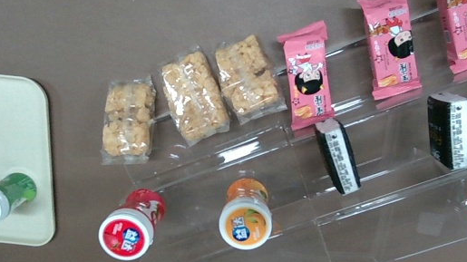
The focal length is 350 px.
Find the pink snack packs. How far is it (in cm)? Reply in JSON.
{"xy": [391, 27], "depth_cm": 40.2}
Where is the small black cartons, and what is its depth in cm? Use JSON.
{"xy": [337, 156], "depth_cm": 36.7}
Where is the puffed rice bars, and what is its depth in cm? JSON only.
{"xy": [192, 97], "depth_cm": 45.9}
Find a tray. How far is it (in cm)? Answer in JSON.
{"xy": [7, 154], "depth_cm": 52.8}
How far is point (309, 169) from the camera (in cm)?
51.7
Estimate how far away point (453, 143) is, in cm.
36.0
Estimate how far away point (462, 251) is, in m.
0.553
